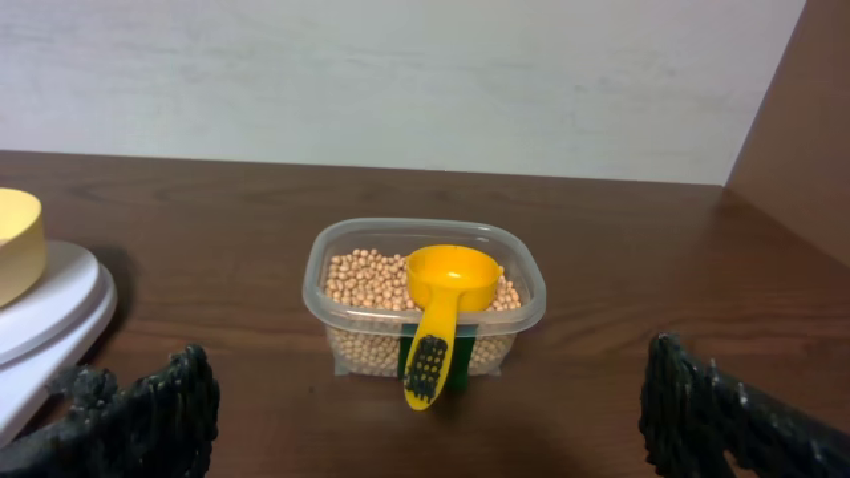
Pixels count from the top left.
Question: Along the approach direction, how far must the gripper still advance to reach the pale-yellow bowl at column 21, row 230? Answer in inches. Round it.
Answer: 7 inches

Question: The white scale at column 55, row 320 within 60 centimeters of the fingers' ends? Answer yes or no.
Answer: yes

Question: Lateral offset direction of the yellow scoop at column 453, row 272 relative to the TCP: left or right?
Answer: right

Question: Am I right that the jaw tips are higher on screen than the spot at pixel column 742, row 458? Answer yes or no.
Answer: yes

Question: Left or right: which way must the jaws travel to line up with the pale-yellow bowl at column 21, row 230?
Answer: left

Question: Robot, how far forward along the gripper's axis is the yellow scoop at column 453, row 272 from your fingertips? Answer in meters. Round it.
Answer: 0.20 meters

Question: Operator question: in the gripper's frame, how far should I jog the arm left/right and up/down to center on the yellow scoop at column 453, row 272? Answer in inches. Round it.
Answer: 1 inch right; 3 inches down

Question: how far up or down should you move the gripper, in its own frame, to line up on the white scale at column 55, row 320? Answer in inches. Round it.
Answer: 4 inches down

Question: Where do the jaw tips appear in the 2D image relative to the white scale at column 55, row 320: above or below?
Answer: below

